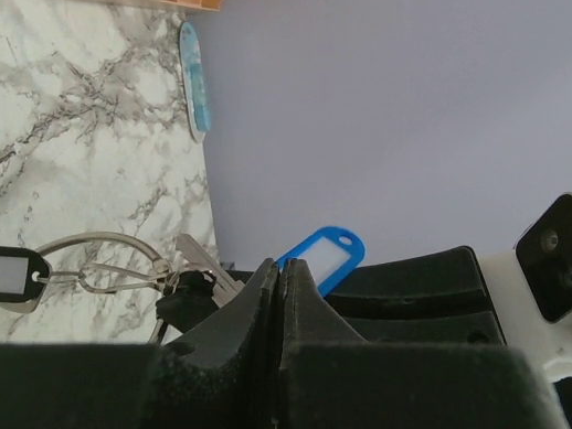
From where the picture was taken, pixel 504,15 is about 58 centimetres away.
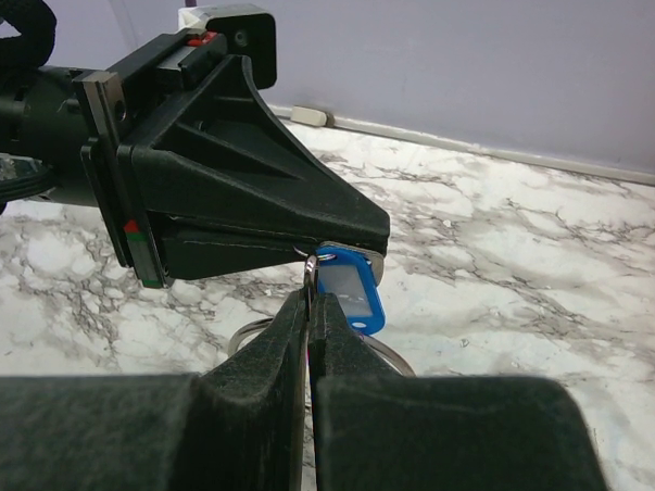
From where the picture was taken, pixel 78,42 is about 68 centimetres away.
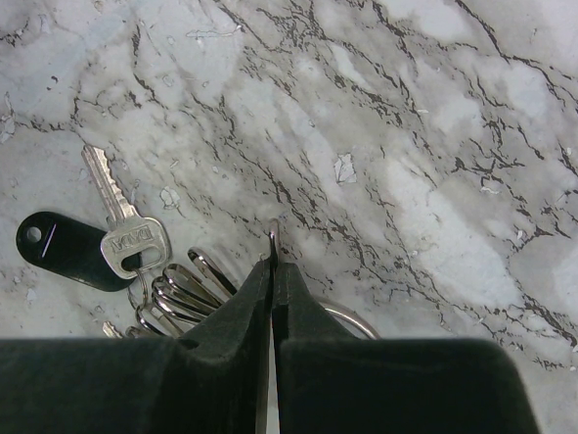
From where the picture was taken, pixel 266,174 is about 15 centimetres away.
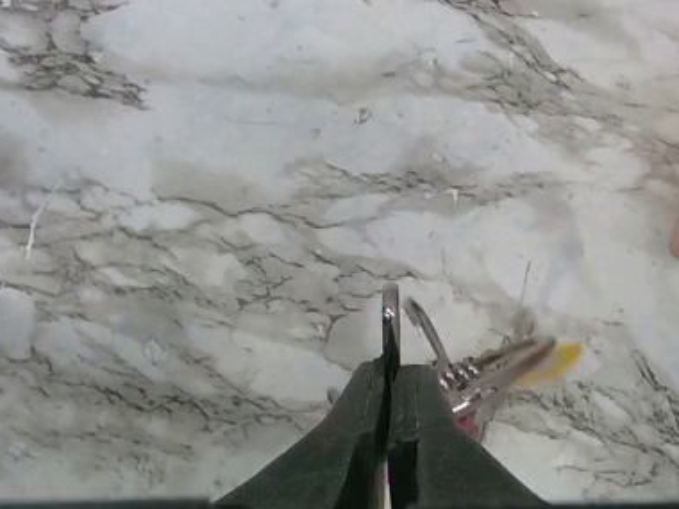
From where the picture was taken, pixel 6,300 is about 33 centimetres away.
